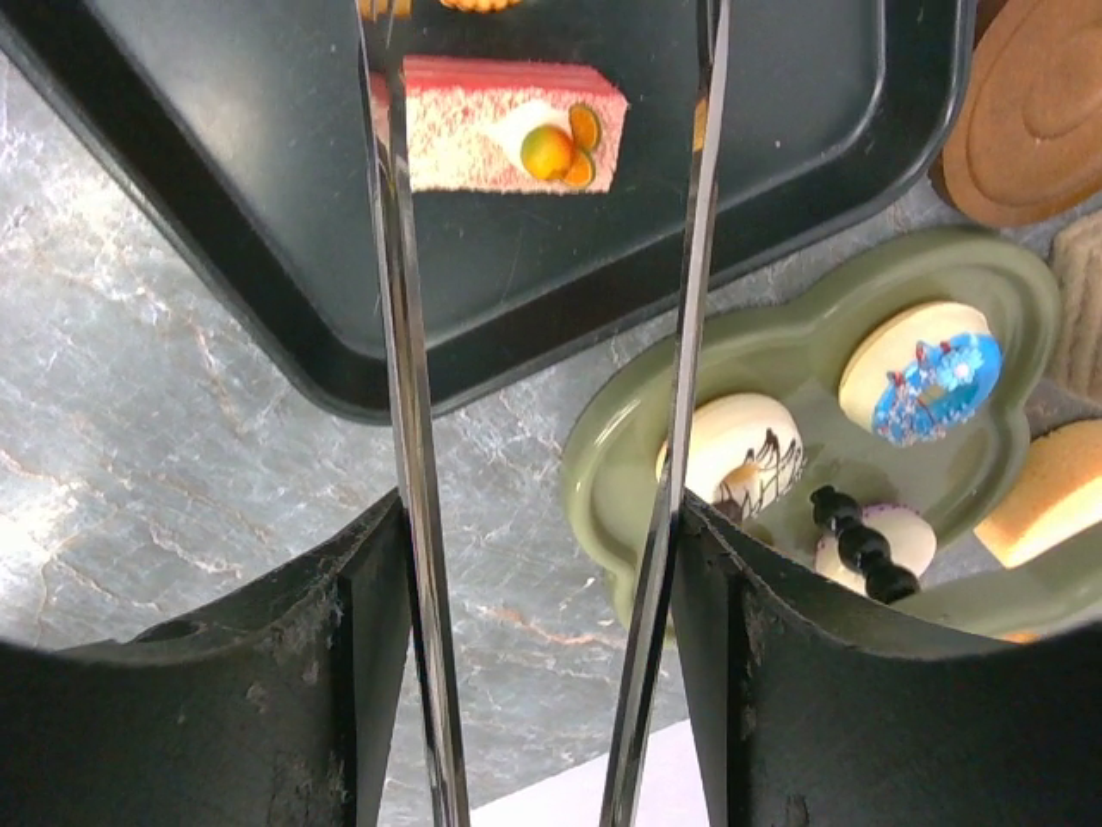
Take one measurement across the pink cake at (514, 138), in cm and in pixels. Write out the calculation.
Real size ≈ 3.6 cm
Opposite edges: (513, 192), (517, 63)
Apparent size = √((517 − 513)² + (192 − 63)²) = 129 px
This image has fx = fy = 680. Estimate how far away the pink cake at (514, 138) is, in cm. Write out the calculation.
Depth = focal length × real size ÷ apparent size = 680 × 3.6 ÷ 129 = 19.0 cm
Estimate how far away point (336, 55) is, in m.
0.19
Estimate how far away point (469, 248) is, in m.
0.23
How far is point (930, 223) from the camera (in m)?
0.28
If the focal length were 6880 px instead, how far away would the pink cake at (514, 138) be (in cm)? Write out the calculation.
Depth = focal length × real size ÷ apparent size = 6880 × 3.6 ÷ 129 = 192.0 cm
